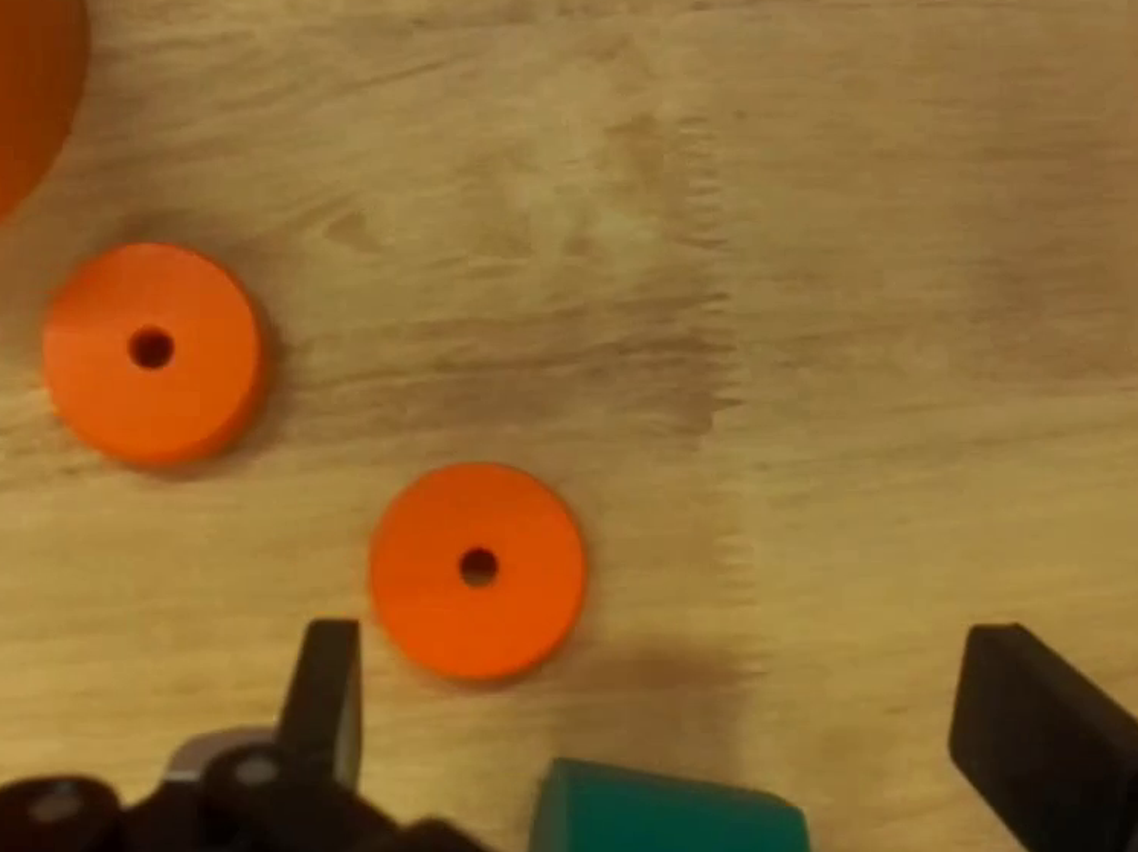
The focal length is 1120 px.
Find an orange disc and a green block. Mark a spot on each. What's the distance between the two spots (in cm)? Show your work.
Orange disc: pixel (475, 546), depth ≈ 18.8 cm
Green block: pixel (644, 835), depth ≈ 17.3 cm
Offset across the image ≈ 5.2 cm
Depth offset = 18.8 − 17.3 = 1.5 cm
Distance = √(offset across the image² + depth offset²) = √(5.2² + 1.5²) = 5.4 cm
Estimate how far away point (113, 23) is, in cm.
19.8
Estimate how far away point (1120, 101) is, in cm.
20.8
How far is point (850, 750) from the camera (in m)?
0.20
